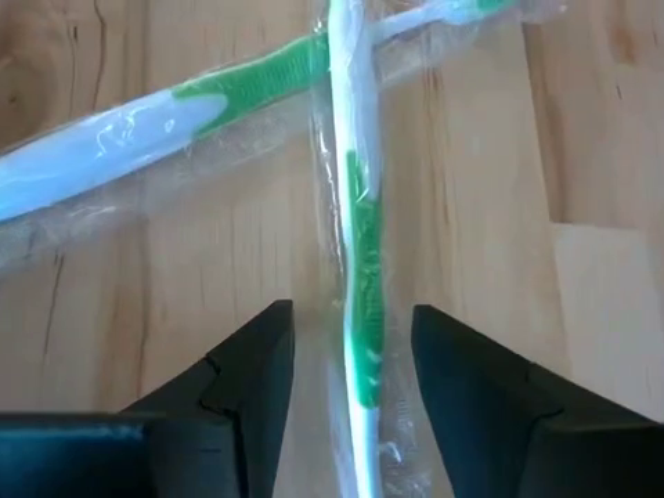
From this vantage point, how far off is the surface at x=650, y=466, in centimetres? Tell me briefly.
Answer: Looking through the camera, the surface at x=650, y=466 is about 4 cm away.
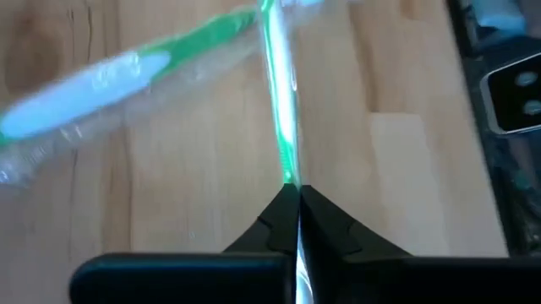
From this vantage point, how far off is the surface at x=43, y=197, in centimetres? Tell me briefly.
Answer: Looking through the camera, the surface at x=43, y=197 is about 10 cm away.
